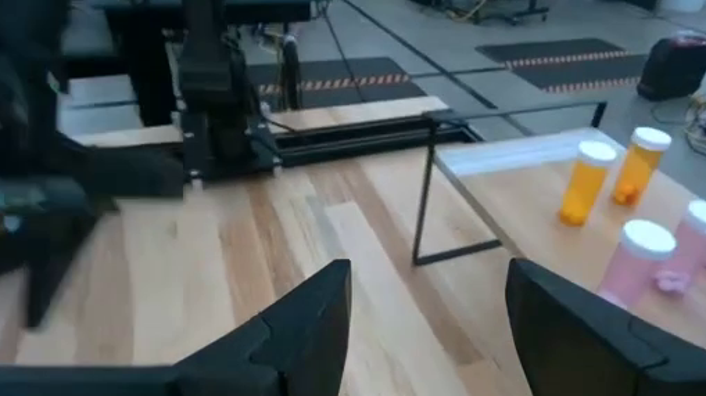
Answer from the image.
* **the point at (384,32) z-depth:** 3.94 meters.
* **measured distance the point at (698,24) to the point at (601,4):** 1.04 meters.
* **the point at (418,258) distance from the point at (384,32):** 3.76 meters.
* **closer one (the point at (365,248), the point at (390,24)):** The point at (365,248).
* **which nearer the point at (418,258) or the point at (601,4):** The point at (418,258).
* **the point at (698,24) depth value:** 4.35 meters.
